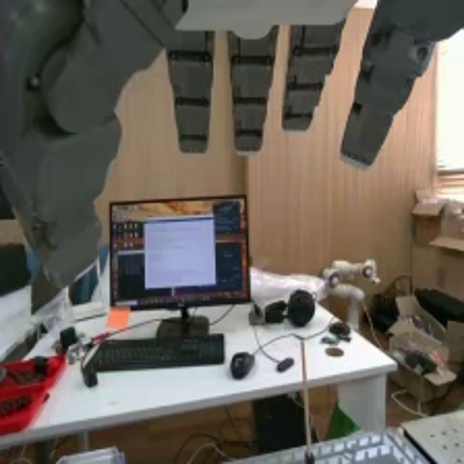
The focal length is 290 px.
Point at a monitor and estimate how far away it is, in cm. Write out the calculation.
Position in the image: (185, 253)
Edges: (111, 259), (248, 255)
Size in pixels = √((248 − 111)² + (259 − 255)²) = 137 px
Physical size ≈ 52.6 cm
Depth = focal length × physical size ÷ size in pixels = 290 × 52.6 ÷ 137 = 111.3 cm
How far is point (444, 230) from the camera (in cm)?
280.9
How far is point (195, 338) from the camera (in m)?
1.017
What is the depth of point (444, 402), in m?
1.944
